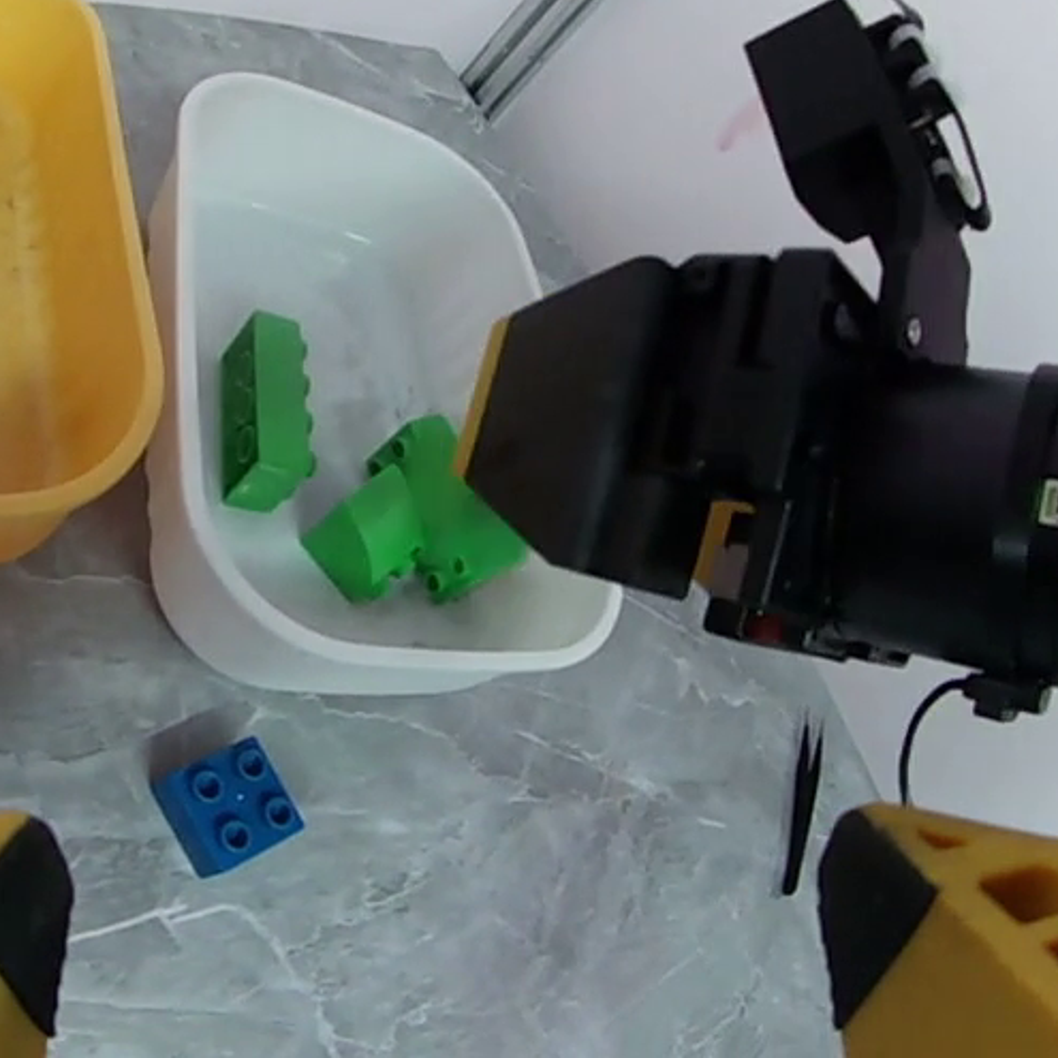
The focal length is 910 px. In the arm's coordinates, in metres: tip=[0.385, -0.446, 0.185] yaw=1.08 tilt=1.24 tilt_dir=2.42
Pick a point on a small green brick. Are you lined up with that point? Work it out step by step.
Small green brick: pixel (263, 383)
Where the gripper would land if it went straight down: (88, 940)
Offset right in the image ≈ 0.017 m
Offset up in the image ≈ 0.185 m
Image right, in the arm's axes = (cos(yaw), sin(yaw)) = (cos(1.08), sin(1.08)) = (0.471, 0.882)
Image up, in the arm's axes = (-sin(yaw), cos(yaw)) = (-0.882, 0.471)
Move = offset right × image right + offset up × image up = 0.017 × (0.471, 0.882) + 0.185 × (-0.882, 0.471) = (-0.155, 0.102) m
Target = tip + move = (0.385, -0.446) + (-0.155, 0.102) = (0.230, -0.344) m
Distance to move = √((-0.155)² + 0.102²) = 0.186 m
Lined up (within 0.02 m)? 0.186 ≥ 0.02, so no
